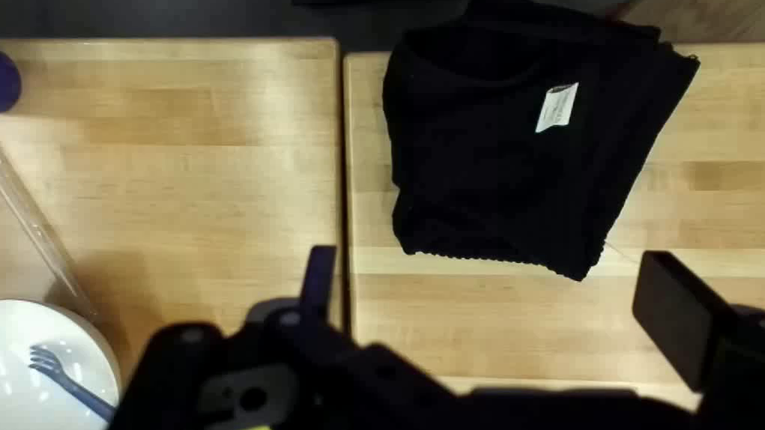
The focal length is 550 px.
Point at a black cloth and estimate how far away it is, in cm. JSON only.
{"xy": [514, 191], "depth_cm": 45.0}
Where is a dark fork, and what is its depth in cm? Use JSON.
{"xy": [45, 363], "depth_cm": 53.8}
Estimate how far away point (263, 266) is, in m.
0.534
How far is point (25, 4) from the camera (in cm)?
155.6
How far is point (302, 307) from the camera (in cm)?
12.1
